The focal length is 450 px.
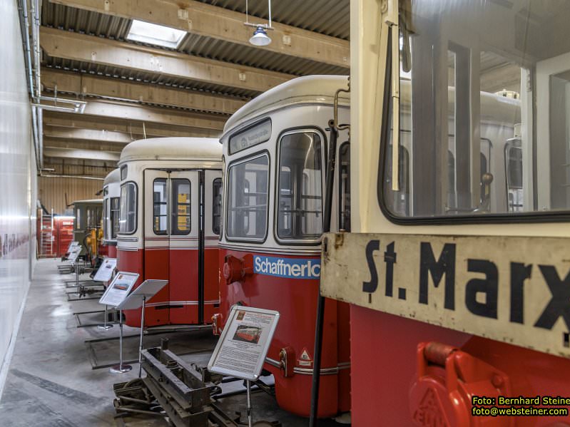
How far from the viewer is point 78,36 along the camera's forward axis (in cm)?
802

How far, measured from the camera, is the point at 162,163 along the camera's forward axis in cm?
633

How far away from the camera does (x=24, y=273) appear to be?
10.2 m

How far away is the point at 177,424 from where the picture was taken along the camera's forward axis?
338cm

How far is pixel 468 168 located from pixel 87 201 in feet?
59.5

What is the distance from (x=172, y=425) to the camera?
3.78 meters

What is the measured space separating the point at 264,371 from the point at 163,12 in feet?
17.3

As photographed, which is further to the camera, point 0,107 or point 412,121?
point 0,107

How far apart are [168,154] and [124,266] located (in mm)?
1703

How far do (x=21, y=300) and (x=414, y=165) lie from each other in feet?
31.3

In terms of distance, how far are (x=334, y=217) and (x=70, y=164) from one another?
25985mm

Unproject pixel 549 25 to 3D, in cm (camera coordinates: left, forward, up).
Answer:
(-78, 133, 56)

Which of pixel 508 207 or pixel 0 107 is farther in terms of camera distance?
pixel 0 107

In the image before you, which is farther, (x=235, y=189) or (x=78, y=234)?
(x=78, y=234)

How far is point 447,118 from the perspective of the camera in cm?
150

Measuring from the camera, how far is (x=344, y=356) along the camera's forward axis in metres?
3.19

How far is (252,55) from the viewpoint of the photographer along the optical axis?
932cm

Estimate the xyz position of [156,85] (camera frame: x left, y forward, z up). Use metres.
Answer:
(3.06, 10.86, 3.05)

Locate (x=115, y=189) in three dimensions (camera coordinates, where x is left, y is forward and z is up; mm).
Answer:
(3687, 9899, 527)

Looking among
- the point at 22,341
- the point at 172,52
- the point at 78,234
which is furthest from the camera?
the point at 78,234

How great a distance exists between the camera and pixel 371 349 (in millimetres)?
1557

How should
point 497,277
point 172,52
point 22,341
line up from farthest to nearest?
point 172,52, point 22,341, point 497,277

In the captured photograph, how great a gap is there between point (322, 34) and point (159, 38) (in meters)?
3.08
